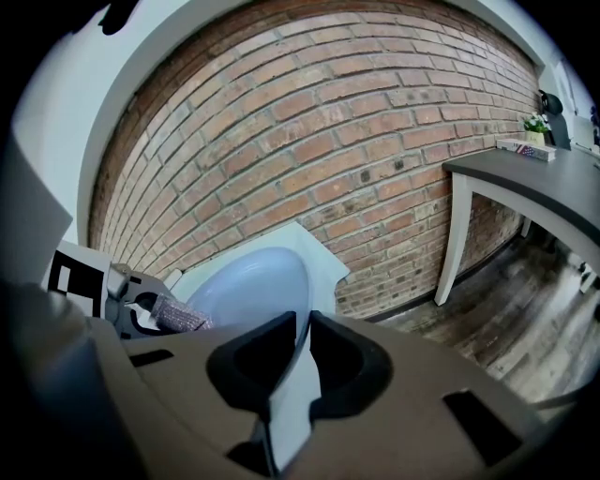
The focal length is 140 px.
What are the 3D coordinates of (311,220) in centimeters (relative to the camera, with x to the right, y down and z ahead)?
(2.8, -6.1, 41.3)

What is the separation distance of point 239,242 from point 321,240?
0.270 metres

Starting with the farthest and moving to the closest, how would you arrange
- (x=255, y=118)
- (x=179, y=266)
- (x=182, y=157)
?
(x=179, y=266) → (x=182, y=157) → (x=255, y=118)

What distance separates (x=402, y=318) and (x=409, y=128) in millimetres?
890

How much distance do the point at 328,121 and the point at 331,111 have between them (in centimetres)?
2.8

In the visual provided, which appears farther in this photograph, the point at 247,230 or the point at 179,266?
the point at 179,266

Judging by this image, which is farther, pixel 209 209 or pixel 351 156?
pixel 209 209

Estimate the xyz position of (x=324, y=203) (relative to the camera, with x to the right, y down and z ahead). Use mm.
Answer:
(64, -105, 386)

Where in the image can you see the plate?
[248,286]

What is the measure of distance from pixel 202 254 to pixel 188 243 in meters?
0.067

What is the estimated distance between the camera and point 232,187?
0.364 meters

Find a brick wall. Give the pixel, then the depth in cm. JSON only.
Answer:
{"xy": [328, 132], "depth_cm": 29.4}

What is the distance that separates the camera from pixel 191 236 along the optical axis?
0.445m

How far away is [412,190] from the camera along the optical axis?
35.5 cm

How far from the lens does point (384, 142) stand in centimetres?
29.6

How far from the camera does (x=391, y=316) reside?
67.6 cm

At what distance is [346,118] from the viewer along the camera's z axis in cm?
27.4

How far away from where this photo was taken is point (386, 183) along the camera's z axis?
350mm

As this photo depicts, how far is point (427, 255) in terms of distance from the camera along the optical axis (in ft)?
1.562
